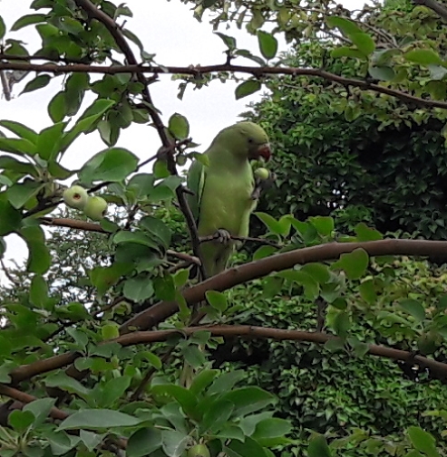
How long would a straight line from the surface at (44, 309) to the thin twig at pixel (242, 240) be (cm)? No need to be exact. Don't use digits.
Twenty-nine centimetres.

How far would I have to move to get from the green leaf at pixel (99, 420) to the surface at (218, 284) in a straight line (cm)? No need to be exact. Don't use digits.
Twenty-four centimetres.

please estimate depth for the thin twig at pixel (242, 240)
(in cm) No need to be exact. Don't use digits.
One hundred forty-eight centimetres.

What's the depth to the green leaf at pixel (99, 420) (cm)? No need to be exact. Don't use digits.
One hundred twelve centimetres.

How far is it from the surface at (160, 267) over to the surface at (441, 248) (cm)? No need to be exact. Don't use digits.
Thirty-one centimetres.

